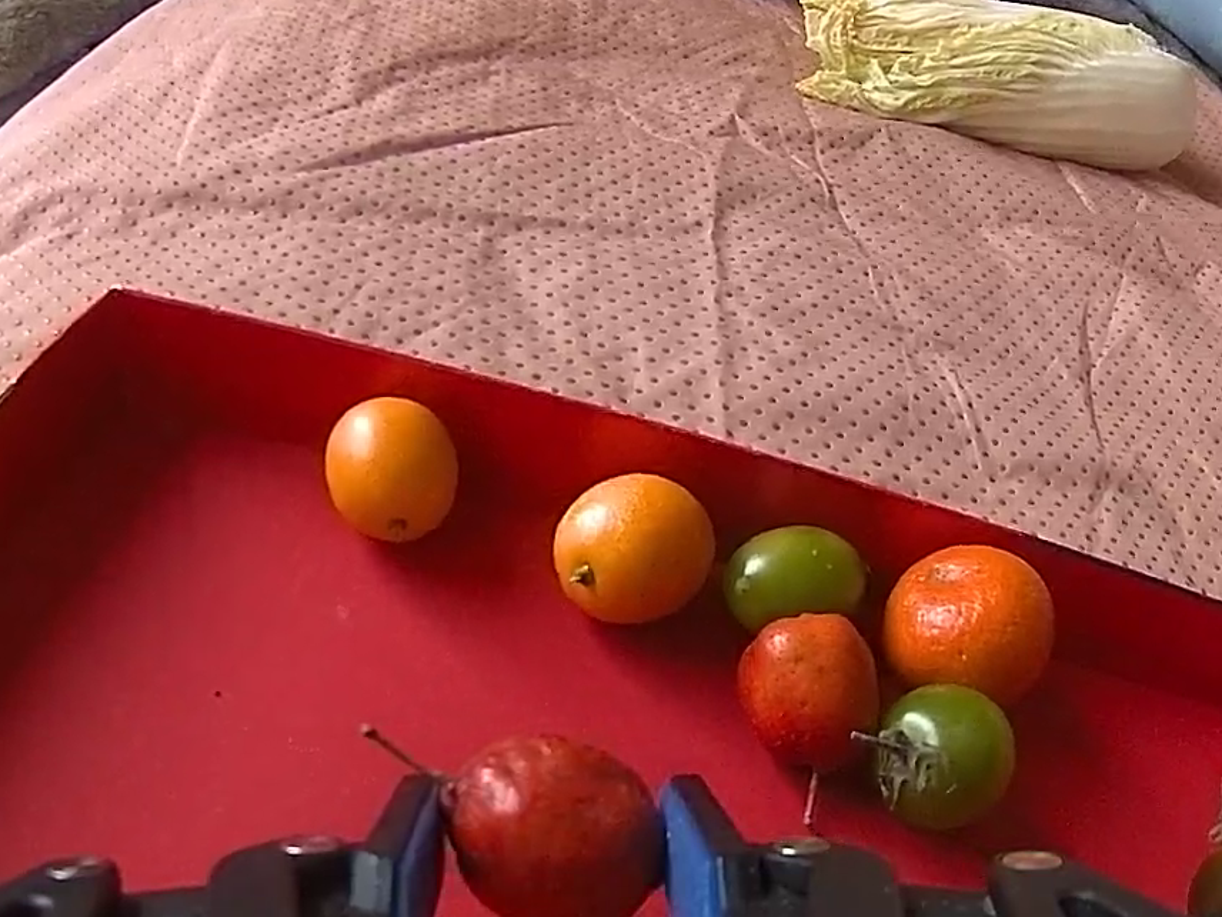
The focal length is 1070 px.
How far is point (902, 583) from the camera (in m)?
0.237
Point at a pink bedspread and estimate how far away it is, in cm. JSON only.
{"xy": [556, 174], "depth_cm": 37.6}
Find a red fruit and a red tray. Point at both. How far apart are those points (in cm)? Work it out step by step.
Red fruit: pixel (810, 672), depth ≈ 20.6 cm
Red tray: pixel (119, 633), depth ≈ 21.5 cm
Offset across the image ≈ 14.4 cm
Depth offset = 21.5 - 20.6 = 0.9 cm
Straight-line distance = √(offset across the image² + depth offset²) = √(14.4² + 0.9²) = 14.4 cm
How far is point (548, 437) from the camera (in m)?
0.248
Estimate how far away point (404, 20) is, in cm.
44.1
